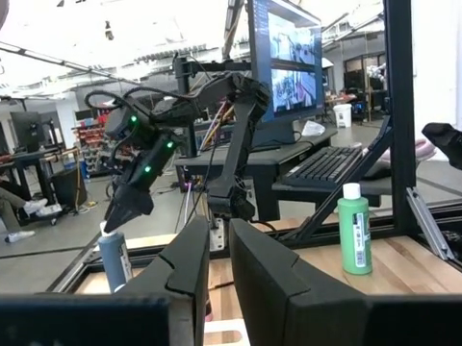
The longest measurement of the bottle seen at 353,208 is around 165 mm.
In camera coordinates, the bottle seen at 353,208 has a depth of 537 mm.
